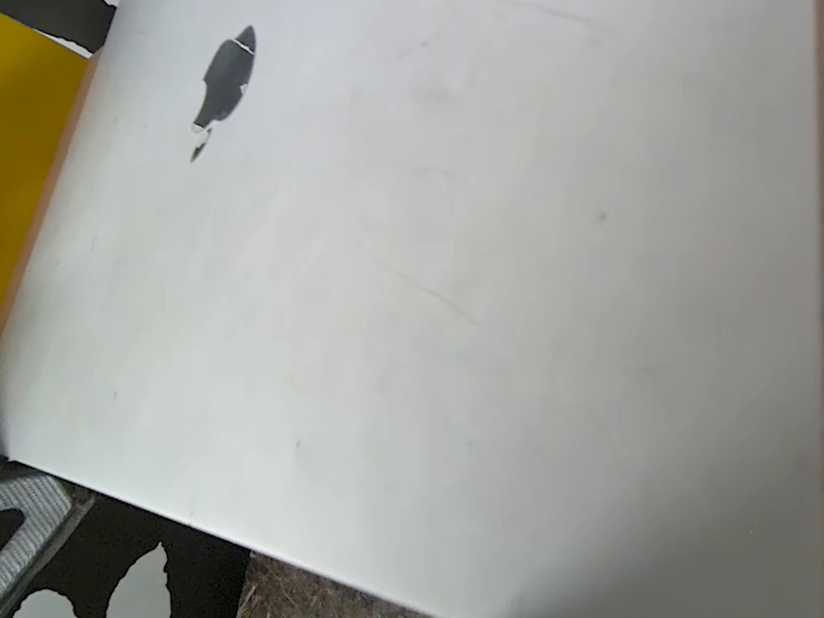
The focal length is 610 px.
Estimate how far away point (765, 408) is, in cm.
6.6
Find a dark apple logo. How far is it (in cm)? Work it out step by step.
Position in the image: (229, 71)
Opposite edges: (194, 160), (247, 26)
Apparent span = sqrt((247 - 194)^2 + (160 - 26)^2) = 144 px
Real span: about 4.2 cm
Distance = focal length * real span / apparent span = 610 * 4.2 / 144 = 17.8 cm
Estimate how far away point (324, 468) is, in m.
0.104
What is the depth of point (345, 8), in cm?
15.0
